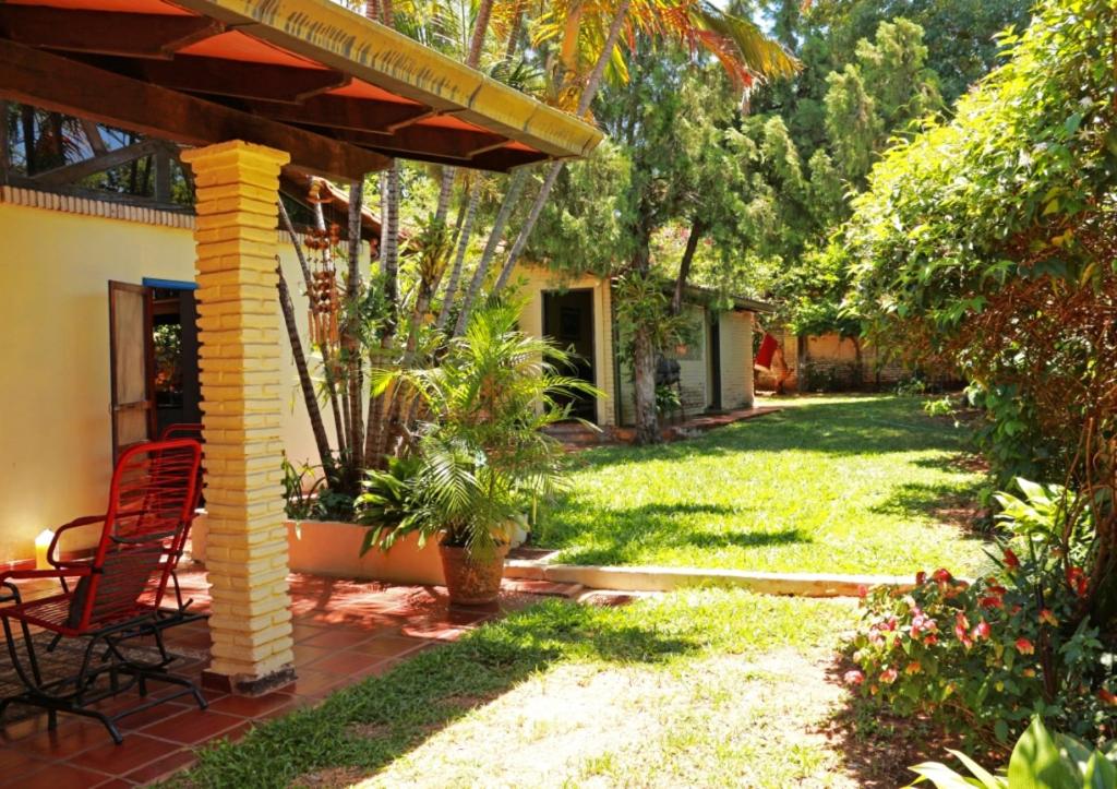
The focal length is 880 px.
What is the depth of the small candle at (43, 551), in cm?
729.7
